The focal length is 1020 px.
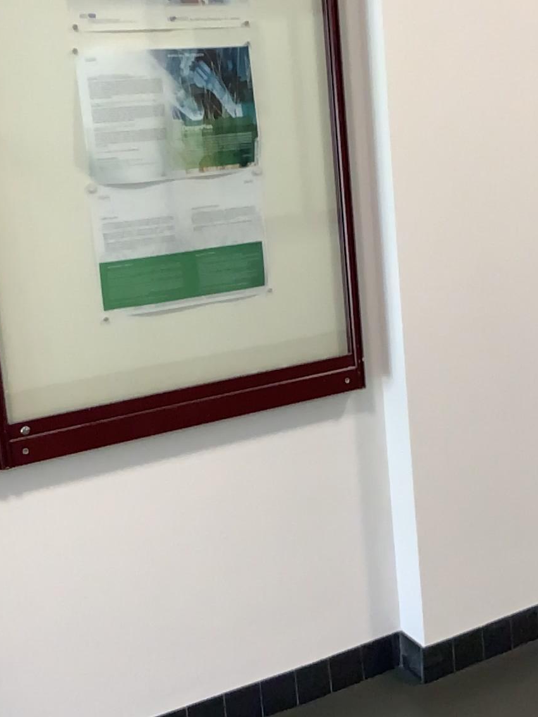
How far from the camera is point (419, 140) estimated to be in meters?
2.46

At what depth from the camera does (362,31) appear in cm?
239

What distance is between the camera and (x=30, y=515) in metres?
2.29

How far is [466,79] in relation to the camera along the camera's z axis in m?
2.49

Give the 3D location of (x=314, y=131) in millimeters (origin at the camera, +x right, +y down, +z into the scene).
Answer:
(111, -549, 2423)

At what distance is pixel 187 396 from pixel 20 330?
0.42 meters

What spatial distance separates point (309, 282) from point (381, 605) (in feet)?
2.99

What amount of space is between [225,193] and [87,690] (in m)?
1.20

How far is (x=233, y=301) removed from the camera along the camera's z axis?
2408 millimetres

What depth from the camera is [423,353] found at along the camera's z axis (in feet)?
8.38

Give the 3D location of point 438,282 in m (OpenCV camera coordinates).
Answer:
(0.43, -0.19, 2.55)

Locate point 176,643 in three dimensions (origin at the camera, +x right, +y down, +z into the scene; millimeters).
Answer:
(-220, 683, 2510)

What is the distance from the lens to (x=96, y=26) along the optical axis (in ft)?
7.01

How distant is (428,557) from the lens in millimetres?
2673

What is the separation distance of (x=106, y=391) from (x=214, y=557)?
518 mm

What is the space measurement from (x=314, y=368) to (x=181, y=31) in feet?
2.84

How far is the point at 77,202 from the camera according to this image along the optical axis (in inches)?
86.2
